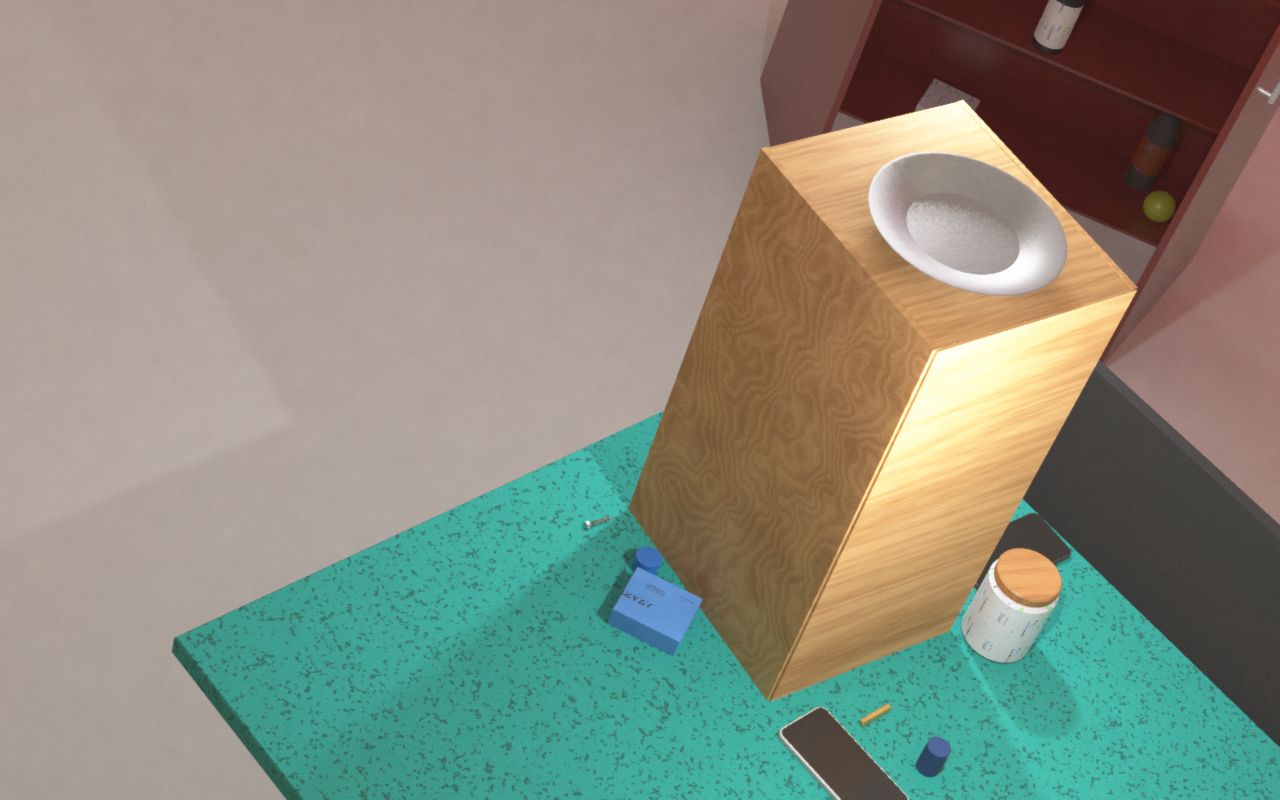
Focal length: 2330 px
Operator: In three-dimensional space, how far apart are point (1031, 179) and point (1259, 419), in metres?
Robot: Close to 1.90 meters.
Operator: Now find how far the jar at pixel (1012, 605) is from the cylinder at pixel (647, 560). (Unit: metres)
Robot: ~0.43 meters
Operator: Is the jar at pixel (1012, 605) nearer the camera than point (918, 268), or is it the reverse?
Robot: Point (918, 268), it seems.
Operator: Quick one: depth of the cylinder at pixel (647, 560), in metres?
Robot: I'd say 2.76 meters.
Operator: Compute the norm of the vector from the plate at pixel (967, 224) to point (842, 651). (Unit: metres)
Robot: Roughly 0.56 meters.
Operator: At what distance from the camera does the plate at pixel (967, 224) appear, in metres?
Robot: It's 2.42 meters away.
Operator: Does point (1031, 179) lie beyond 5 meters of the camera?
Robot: No.
